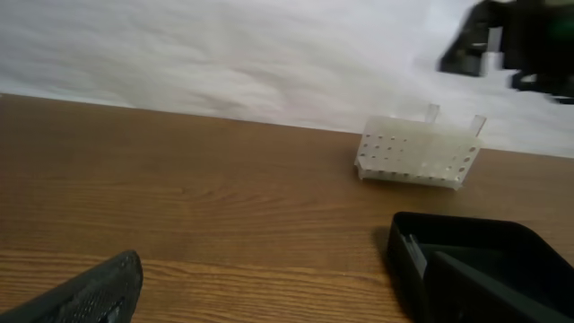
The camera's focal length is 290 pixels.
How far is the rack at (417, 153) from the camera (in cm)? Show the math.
Physical size: about 18.8 cm
Opposite edges: (361, 137), (479, 151)
Size in the image = sqrt((479 - 361)^2 + (151 - 137)^2) = 119 px
Depth = focal length * physical size / size in the image = 290 * 18.8 / 119 = 45.8 cm
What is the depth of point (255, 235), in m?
0.344
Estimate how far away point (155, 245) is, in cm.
31.2
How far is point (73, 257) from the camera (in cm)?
28.5
